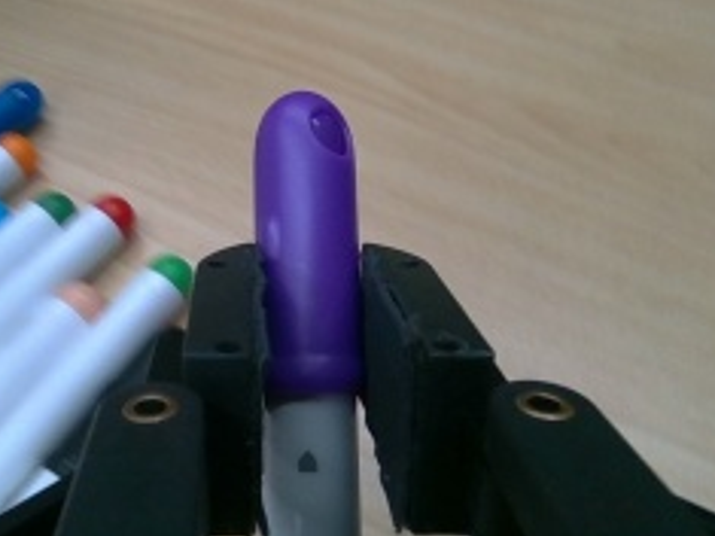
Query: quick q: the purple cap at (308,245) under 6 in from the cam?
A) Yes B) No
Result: A) Yes
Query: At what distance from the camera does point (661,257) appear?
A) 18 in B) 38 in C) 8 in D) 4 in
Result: C) 8 in
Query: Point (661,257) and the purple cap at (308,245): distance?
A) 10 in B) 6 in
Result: B) 6 in
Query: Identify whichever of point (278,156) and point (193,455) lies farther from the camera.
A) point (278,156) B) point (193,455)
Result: A) point (278,156)
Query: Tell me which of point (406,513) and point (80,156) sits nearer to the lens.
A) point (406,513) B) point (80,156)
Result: A) point (406,513)
